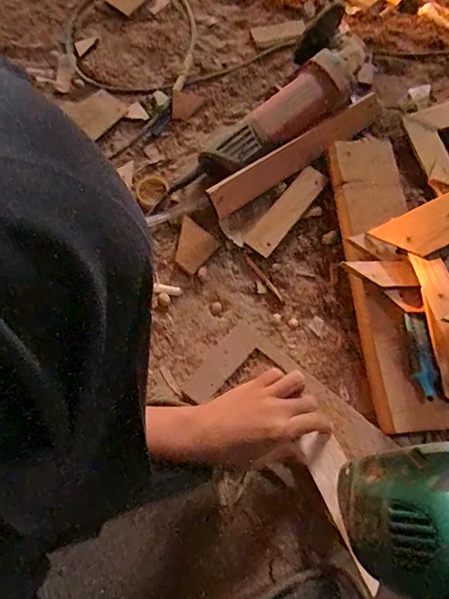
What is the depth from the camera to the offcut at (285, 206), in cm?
57.5
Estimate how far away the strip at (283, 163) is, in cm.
56.9
